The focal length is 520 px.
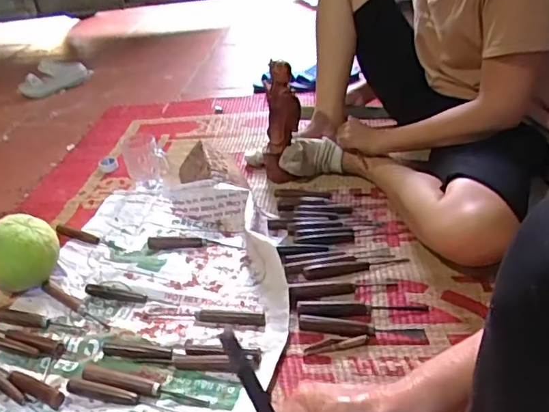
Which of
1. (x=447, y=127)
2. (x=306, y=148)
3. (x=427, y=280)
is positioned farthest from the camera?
(x=306, y=148)

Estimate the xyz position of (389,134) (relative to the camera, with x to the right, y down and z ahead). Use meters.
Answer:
(0.213, -0.136, 1.008)

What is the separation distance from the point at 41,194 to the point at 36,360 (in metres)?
0.503

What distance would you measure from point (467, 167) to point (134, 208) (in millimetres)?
635

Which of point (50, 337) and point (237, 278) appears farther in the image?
point (237, 278)

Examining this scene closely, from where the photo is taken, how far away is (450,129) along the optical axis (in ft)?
3.115

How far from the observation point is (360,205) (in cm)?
102.4

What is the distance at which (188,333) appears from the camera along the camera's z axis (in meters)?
0.775

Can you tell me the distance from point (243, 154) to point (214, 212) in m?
0.252

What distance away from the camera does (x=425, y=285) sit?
2.739 feet

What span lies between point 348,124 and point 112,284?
0.556m

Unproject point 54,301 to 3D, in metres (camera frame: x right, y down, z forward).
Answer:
(-0.370, 0.162, 0.849)

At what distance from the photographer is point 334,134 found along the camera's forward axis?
1.116 metres

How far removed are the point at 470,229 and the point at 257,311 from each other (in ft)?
1.086

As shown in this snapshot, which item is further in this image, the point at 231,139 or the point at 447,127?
the point at 231,139

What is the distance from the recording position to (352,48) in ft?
3.986

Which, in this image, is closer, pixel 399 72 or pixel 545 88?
pixel 545 88

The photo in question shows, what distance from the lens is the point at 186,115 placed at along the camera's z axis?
143.6cm

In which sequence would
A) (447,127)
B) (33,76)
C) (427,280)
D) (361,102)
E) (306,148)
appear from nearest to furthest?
(427,280)
(447,127)
(306,148)
(361,102)
(33,76)

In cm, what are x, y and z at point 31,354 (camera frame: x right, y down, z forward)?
(-36.3, 22.2, 75.1)

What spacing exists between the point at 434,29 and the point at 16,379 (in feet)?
3.058

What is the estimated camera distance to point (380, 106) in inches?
50.27

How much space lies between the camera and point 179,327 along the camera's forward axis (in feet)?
2.586
